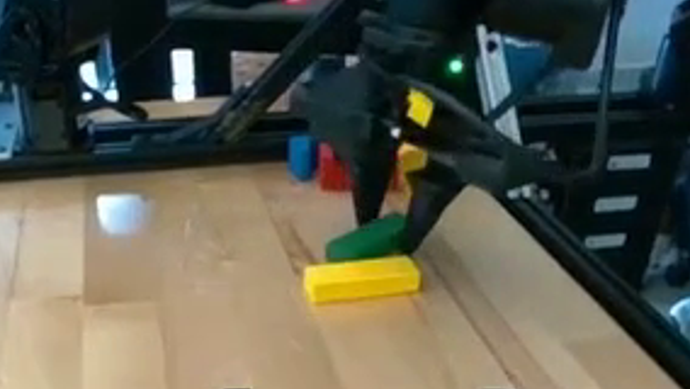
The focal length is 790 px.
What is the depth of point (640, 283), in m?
0.83
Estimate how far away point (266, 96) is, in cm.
67.9
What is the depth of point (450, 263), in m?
0.55
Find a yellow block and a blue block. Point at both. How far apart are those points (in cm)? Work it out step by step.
Yellow block: at (372, 278), depth ≈ 50.7 cm
Blue block: at (302, 164), depth ≈ 66.4 cm
Offset in the image plane ≈ 10.7 cm
Depth offset = 66.4 - 50.7 = 15.7 cm
Straight-line distance = sqrt(offset in the image plane^2 + depth offset^2) = sqrt(10.7^2 + 15.7^2) = 19.0 cm
